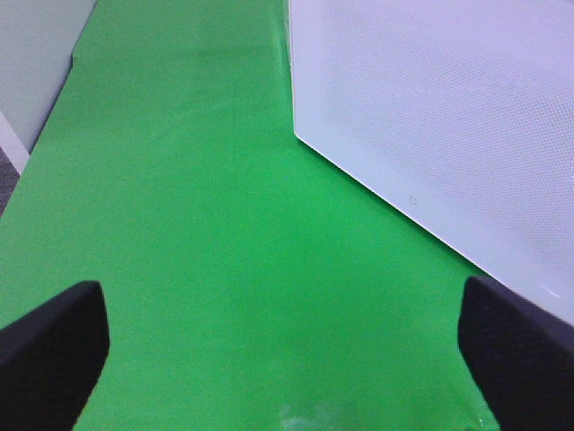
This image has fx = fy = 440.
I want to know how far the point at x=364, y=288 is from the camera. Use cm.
roughly 41.2 cm
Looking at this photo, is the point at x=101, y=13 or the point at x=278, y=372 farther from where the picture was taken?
the point at x=101, y=13
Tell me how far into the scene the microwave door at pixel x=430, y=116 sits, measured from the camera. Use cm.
roughly 36.5 cm
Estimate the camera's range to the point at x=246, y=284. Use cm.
roughly 42.3 cm
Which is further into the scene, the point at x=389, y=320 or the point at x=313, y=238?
the point at x=313, y=238
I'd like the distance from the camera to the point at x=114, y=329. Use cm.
roughly 39.9 cm
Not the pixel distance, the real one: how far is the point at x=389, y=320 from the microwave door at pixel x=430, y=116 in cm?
roughly 17.8 cm
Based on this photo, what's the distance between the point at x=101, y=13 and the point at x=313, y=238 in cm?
roughly 67.8 cm
